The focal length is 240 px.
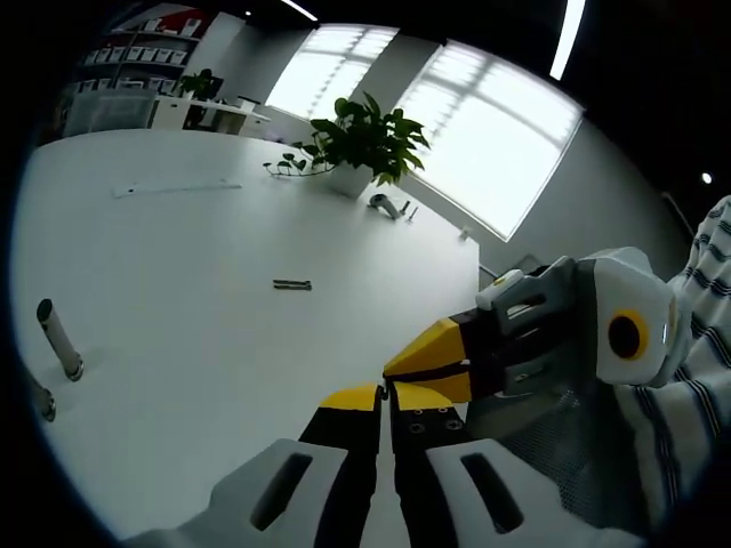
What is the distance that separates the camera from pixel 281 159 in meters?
0.787

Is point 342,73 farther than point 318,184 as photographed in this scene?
Yes

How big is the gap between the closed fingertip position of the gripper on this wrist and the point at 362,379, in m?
0.127

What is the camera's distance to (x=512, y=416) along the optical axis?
23.6 centimetres

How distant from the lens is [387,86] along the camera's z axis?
6.818 ft

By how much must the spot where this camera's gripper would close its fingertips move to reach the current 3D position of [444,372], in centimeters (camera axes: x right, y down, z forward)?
(3.1, -0.7, 0.7)

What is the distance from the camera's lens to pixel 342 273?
0.377 m

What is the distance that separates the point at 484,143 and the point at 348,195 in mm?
1929

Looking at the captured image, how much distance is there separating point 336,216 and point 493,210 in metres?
2.031

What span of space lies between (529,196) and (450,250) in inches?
66.09

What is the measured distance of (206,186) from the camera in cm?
35.2

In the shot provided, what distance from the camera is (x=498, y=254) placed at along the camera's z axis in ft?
7.217

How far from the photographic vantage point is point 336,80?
2.338 m

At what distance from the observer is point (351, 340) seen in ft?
0.888

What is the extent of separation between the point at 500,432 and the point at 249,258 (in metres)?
0.390

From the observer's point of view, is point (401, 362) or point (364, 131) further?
point (364, 131)

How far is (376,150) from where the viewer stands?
27.02 inches

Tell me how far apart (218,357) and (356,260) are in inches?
12.16

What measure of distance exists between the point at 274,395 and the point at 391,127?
2.709 ft

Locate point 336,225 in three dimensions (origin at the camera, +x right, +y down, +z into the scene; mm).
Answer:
(-102, -120, 526)

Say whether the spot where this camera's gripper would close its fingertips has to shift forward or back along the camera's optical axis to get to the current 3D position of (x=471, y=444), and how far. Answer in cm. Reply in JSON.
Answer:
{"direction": "back", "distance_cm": 6.0}

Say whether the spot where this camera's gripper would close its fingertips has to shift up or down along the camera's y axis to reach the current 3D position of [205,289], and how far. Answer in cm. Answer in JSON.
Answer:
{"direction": "up", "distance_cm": 4.8}

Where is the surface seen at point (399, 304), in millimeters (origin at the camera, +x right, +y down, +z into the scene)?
(28, 42, 395)

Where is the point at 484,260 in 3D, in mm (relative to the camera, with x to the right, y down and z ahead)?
(1031, -181, 2267)

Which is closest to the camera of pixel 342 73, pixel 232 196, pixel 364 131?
pixel 232 196

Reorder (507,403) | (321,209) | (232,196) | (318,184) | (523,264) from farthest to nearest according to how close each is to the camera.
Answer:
(523,264) > (318,184) > (321,209) > (232,196) > (507,403)
